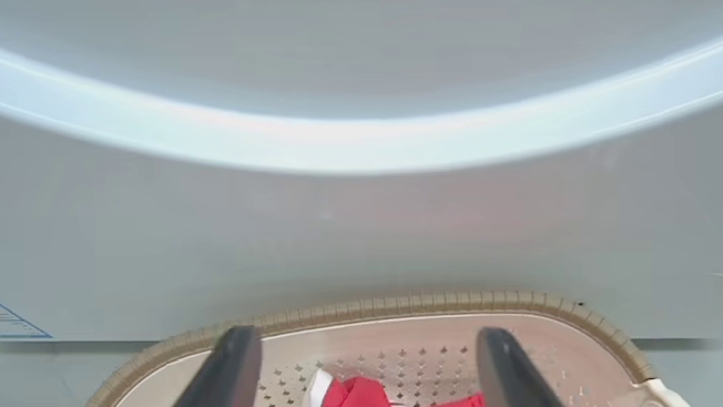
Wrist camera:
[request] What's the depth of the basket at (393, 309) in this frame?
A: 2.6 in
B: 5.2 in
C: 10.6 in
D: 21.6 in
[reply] C
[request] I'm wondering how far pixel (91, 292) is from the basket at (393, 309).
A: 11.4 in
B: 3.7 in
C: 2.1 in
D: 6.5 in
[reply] D
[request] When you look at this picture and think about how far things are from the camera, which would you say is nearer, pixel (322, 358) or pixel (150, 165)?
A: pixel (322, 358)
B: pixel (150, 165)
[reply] B
